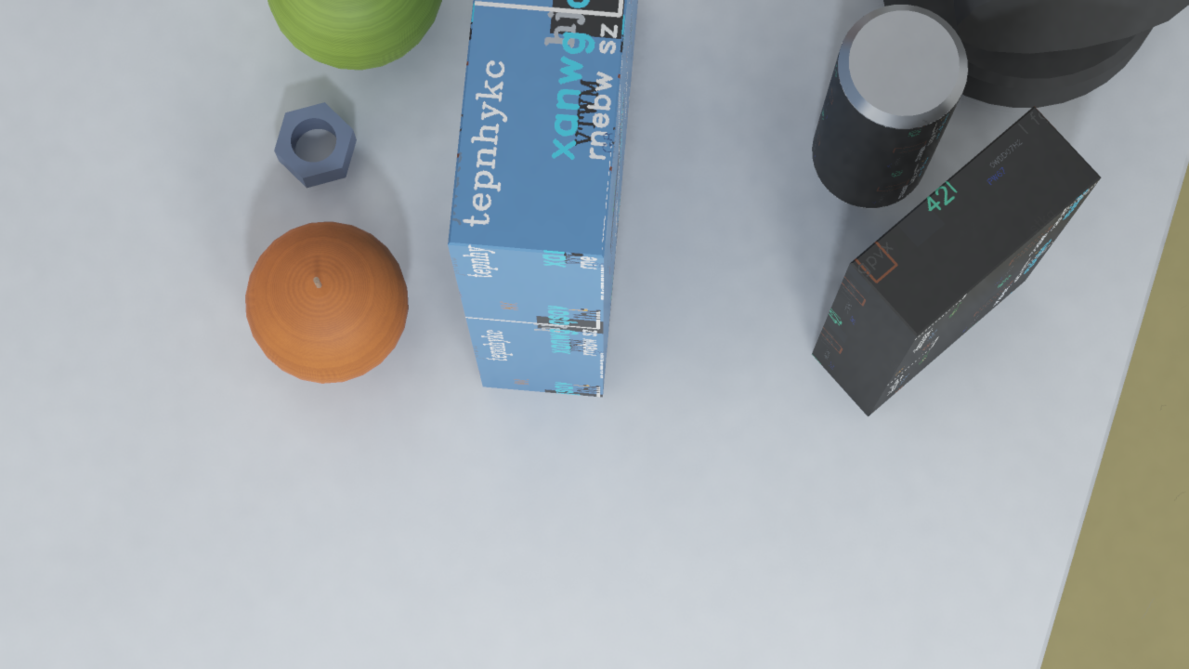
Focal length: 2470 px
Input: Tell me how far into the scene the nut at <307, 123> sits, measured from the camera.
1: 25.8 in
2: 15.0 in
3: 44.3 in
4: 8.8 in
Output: 3
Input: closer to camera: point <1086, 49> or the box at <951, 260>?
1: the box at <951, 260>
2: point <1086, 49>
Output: 1
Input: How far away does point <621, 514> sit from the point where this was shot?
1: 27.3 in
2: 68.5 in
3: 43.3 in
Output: 3
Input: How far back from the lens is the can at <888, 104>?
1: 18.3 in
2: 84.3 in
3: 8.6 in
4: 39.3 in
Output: 4
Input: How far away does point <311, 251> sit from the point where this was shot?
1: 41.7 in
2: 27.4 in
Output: 1
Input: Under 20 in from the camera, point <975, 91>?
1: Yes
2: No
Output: 2
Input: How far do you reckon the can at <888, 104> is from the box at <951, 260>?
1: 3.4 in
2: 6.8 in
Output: 1
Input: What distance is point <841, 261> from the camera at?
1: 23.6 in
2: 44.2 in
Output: 2
